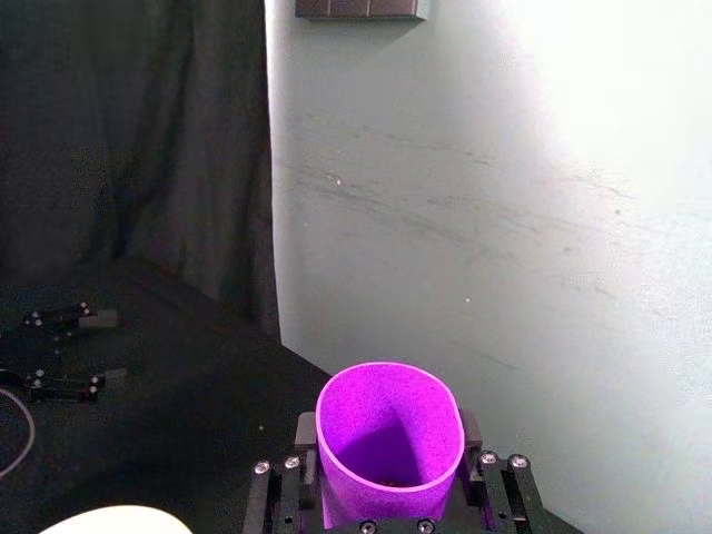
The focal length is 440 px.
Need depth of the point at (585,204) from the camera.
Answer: About 61.9 cm
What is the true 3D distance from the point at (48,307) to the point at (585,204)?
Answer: About 84.4 cm
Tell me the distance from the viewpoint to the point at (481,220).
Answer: About 72.5 cm
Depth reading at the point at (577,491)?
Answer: About 73.7 cm
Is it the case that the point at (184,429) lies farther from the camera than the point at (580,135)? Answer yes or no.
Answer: No
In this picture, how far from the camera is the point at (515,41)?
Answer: About 62.4 cm
